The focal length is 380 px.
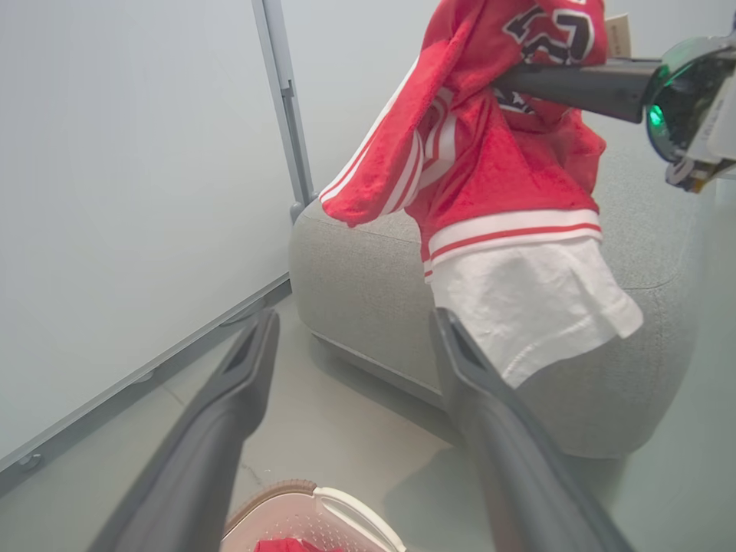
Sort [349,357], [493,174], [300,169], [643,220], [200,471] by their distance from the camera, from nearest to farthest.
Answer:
[200,471] < [493,174] < [643,220] < [349,357] < [300,169]

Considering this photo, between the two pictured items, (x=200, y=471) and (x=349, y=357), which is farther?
(x=349, y=357)

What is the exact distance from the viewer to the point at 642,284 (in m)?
0.347

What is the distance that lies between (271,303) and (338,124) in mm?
482

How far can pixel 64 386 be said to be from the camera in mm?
602

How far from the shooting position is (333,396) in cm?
68.6

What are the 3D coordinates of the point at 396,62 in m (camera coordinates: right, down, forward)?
(0.081, -0.609, 1.047)

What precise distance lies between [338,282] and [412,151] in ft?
1.204

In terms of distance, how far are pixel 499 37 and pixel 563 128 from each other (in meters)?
0.063

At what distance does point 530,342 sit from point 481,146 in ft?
0.356

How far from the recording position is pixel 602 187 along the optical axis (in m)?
0.454

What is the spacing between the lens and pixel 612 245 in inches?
14.71

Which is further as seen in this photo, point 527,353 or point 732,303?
point 732,303

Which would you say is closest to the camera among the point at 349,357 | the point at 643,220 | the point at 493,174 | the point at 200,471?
the point at 200,471

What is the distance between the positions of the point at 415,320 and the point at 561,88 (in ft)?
1.106

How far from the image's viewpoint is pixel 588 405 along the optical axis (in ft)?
1.265

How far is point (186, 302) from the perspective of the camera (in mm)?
746

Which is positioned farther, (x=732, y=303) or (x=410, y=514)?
(x=732, y=303)

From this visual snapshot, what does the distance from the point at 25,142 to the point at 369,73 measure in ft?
2.519

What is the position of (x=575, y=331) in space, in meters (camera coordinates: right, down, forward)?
(0.103, 0.028, 0.190)

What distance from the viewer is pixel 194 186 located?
2.243ft

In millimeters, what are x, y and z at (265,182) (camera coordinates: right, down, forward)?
(-226, -206, 810)

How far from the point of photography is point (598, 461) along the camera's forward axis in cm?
52.9
